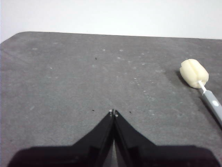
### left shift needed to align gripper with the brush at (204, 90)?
No

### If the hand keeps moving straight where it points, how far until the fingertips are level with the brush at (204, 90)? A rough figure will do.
22 cm

